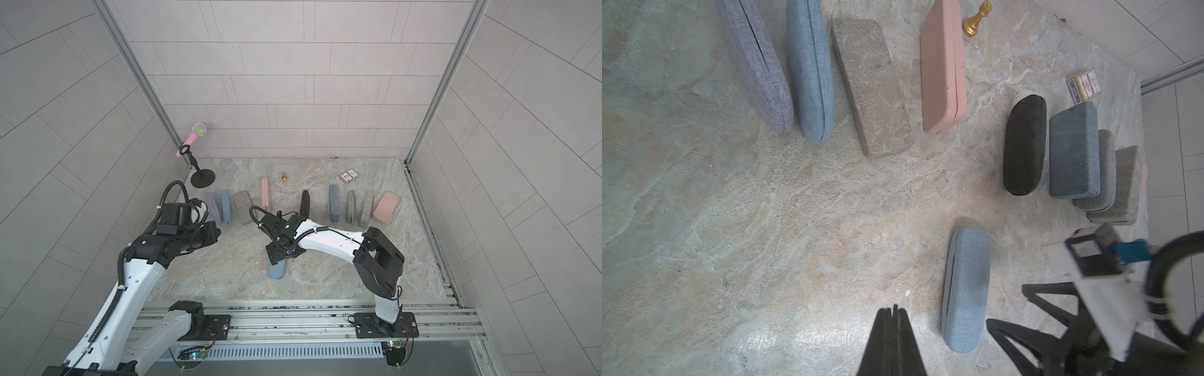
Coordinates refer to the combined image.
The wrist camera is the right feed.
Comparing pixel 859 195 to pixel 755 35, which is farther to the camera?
pixel 859 195

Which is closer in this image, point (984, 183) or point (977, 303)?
point (977, 303)

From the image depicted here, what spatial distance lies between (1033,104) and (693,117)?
456 mm

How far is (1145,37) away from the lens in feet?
1.620

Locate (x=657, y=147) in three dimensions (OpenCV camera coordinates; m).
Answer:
(-0.231, -0.046, 0.204)

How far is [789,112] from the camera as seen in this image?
0.207m

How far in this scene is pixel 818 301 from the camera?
0.245 m

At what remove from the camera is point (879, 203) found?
0.284 metres

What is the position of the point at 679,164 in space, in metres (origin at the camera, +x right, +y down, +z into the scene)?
(-0.214, -0.031, 0.209)

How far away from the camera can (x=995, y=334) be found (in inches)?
9.50

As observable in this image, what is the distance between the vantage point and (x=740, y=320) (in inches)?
8.50

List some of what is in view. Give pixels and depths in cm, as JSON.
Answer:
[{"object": "gold chess pawn", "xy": [977, 19], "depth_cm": 35.5}, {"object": "pink case", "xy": [944, 65], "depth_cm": 26.4}, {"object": "black case", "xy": [1024, 146], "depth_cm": 33.9}]

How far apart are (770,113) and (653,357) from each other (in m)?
0.233

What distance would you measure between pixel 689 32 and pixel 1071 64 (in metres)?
0.688

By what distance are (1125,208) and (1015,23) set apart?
0.403m

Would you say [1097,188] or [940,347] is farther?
[1097,188]

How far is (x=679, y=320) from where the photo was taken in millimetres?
198

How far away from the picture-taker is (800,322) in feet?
0.775
